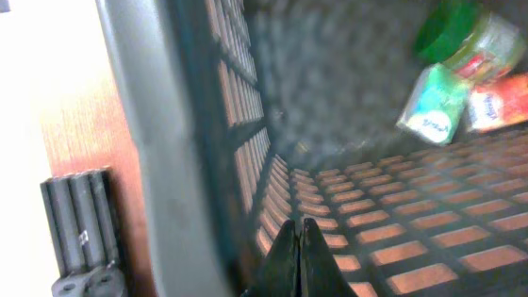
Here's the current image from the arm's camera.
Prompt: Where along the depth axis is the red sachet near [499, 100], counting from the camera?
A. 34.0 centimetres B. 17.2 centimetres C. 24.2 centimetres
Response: A. 34.0 centimetres

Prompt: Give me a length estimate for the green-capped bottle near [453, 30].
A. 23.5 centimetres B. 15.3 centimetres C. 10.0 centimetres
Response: C. 10.0 centimetres

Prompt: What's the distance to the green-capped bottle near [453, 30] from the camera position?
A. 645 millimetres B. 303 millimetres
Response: B. 303 millimetres

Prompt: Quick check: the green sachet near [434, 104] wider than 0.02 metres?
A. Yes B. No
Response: A. Yes

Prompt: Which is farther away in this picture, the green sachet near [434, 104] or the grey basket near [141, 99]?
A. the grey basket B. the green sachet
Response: B. the green sachet

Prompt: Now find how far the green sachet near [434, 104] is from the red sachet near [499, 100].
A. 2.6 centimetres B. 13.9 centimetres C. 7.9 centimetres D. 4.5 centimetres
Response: C. 7.9 centimetres

